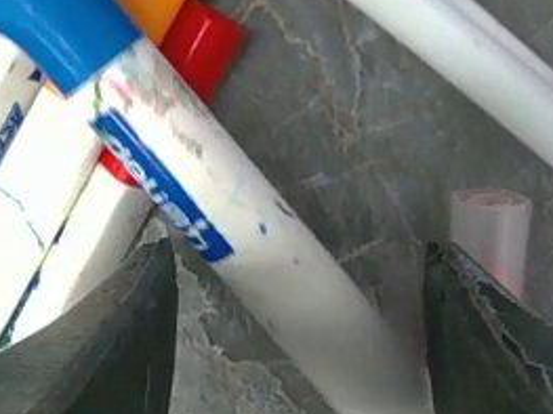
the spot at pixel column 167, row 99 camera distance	13cm.
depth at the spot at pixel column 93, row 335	10cm.
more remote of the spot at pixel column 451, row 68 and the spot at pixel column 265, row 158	The spot at pixel column 265, row 158.
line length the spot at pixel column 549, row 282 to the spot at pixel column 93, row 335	9cm.
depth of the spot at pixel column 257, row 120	15cm.
